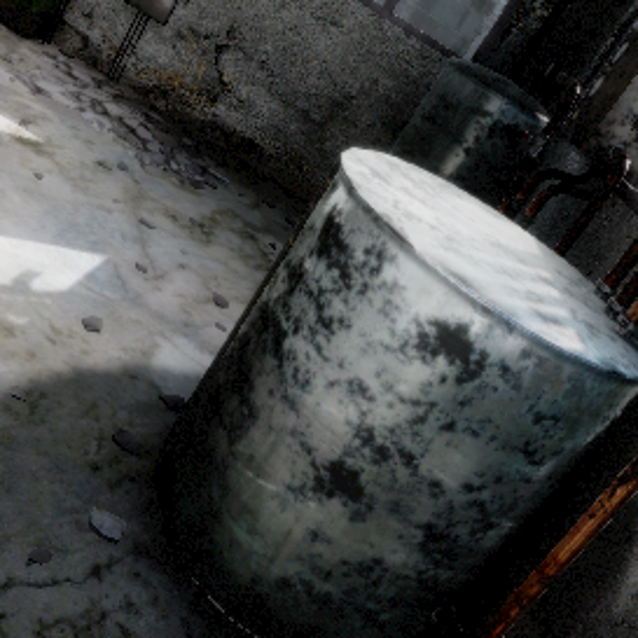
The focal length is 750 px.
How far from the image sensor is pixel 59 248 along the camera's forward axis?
591 cm

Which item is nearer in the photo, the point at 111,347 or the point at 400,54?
the point at 111,347

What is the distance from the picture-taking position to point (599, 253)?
17.4ft

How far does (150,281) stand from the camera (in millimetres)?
6261

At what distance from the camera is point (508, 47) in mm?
9078

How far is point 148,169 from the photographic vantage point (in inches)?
319

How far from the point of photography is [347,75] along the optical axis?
9.49 metres

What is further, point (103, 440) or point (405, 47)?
point (405, 47)

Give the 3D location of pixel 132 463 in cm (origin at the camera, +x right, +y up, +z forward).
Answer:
(-109, -81, 452)

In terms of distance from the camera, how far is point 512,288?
355cm

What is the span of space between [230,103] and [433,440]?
751 cm

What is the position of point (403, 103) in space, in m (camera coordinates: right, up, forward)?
(1.11, 2.87, 9.54)

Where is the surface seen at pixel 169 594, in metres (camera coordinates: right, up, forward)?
(-0.74, -1.35, 3.96)

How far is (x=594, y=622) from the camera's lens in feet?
11.0

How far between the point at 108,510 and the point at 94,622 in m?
0.66

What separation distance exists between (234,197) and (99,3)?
3412 millimetres

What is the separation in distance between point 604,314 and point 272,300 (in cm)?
184

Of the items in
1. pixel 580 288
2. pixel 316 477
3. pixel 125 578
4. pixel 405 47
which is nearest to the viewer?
pixel 316 477

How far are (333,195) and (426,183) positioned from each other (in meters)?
0.99

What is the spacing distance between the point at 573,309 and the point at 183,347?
3.03 m

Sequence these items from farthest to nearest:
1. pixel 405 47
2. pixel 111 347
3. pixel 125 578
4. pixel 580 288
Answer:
pixel 405 47, pixel 111 347, pixel 580 288, pixel 125 578

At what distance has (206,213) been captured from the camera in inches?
315
